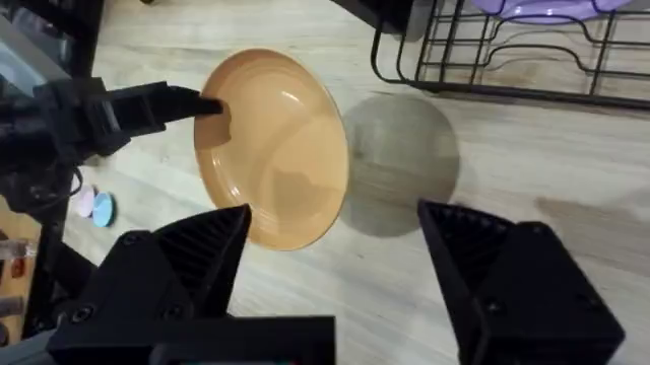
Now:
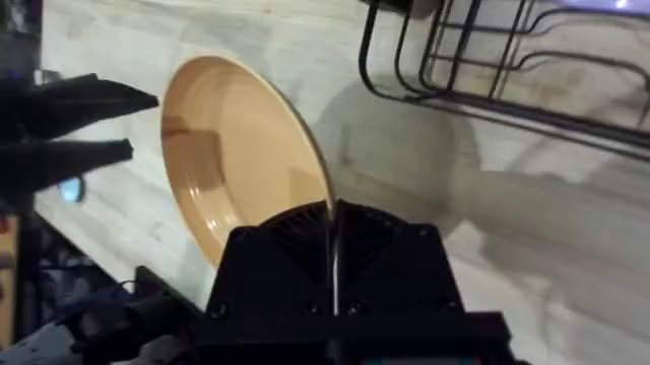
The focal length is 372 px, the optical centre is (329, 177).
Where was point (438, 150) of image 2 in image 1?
[433, 136]
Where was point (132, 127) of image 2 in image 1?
[168, 151]
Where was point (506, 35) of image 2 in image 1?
[477, 44]
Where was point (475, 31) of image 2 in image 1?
[455, 45]
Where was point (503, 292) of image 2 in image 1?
hidden
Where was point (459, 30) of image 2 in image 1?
[443, 44]
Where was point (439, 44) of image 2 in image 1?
[429, 55]
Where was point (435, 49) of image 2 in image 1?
[426, 58]
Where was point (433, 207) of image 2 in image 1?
[432, 182]
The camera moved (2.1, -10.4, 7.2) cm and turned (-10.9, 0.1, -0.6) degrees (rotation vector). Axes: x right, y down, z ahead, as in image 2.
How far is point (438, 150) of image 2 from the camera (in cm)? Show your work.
In image 1: (433, 136)
Lens distortion: small
Without the rotation = (433, 136) rotated by (10.9, -0.1, 0.6) degrees = (437, 63)
Shift in y = 63 − 150 = -87 px
Pixels from centre = 63 − 177 = -114 px
Depth = (focal length × move down − pixels from centre × move ahead) ÷ shift = (372 × (-10.4) − (-114) × 7.2) ÷ (-87) = (-3868.8 − (-820.8)) ÷ (-87) = -3048 ÷ (-87) = 35.0 cm
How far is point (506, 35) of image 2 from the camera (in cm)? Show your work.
In image 1: (477, 44)
Lens distortion: small
Without the rotation = (477, 44) rotated by (10.9, -0.1, 0.6) degrees = (492, -41)
Shift in y = -41 − 35 = -76 px
Pixels from centre = -41 − 177 = -218 px
Depth = (focal length × move down − pixels from centre × move ahead) ÷ shift = (372 × (-10.4) − (-218) × 7.2) ÷ (-76) = (-3868.8 − (-1569.6)) ÷ (-76) = -2299.2 ÷ (-76) = 30.3 cm
